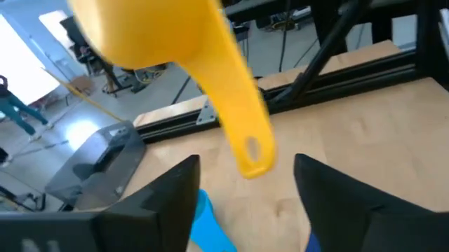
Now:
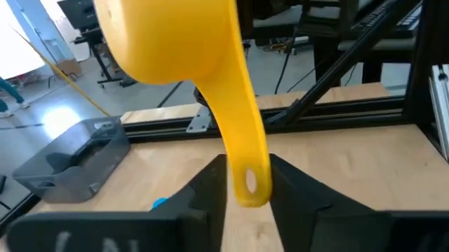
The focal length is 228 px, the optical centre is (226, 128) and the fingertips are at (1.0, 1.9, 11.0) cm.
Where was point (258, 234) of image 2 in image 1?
[277, 212]
